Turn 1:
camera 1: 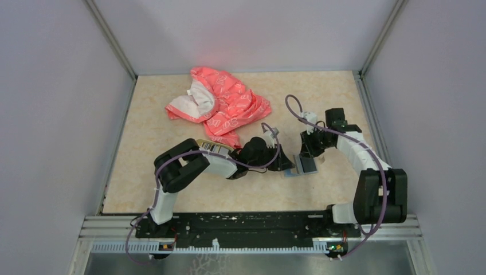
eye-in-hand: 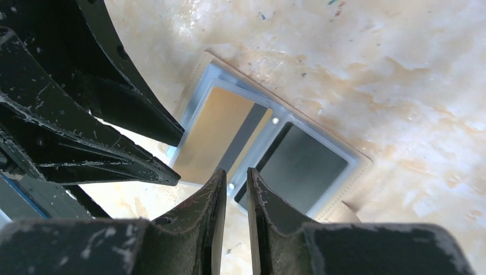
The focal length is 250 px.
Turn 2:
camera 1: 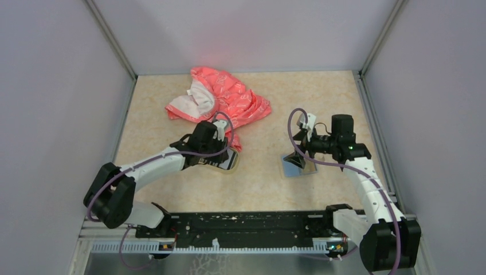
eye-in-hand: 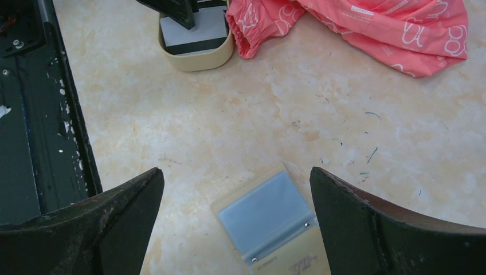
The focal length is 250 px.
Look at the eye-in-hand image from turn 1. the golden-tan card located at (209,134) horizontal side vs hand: Left.
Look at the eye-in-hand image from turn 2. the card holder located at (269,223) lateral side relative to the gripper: Right.
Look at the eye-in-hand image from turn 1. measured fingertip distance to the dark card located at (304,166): 76mm.
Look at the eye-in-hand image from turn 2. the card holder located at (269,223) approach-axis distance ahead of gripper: 29mm.
